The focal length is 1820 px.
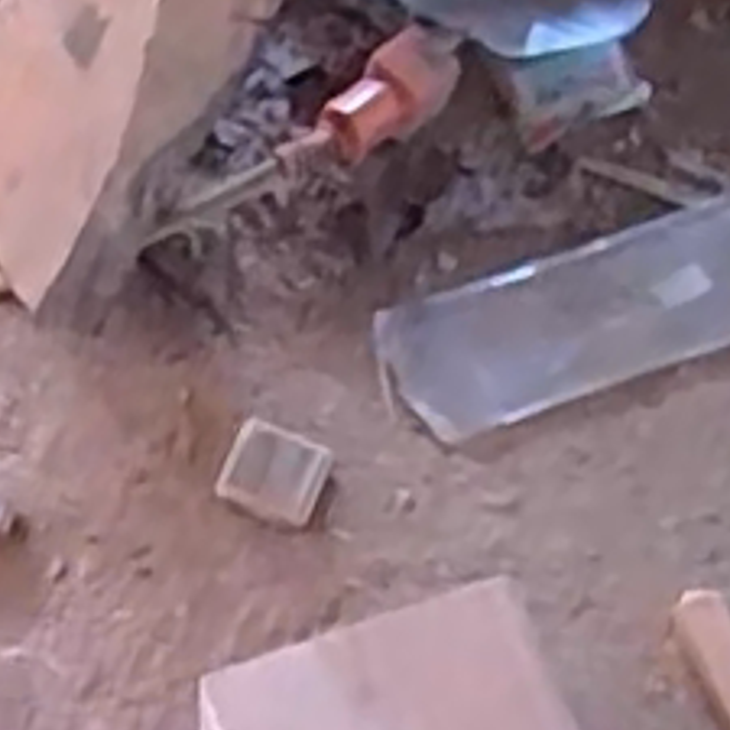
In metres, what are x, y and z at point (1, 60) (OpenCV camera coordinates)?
(-0.122, -0.103, 0.608)

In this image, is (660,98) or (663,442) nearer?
(663,442)

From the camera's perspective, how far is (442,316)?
0.658 m

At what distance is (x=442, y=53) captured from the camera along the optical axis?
67.8 centimetres

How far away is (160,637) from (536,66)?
0.847 ft

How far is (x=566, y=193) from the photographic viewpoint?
2.240ft

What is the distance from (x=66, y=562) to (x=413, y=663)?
14.4cm

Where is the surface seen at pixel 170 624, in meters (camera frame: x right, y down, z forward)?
(-0.063, 0.084, 0.595)

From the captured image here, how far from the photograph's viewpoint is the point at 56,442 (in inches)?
24.57

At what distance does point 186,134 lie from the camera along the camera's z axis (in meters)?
0.555

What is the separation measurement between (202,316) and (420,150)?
0.107 meters

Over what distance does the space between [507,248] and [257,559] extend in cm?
15.5

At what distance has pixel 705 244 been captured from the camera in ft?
2.227

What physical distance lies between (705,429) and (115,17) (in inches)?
9.90

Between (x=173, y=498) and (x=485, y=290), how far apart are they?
0.458ft

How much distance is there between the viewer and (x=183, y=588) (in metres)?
0.600

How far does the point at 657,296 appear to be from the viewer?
66.7 cm

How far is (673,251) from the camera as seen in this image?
0.676 m

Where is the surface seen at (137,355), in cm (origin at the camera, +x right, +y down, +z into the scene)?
(-8.0, -0.3, 63.9)
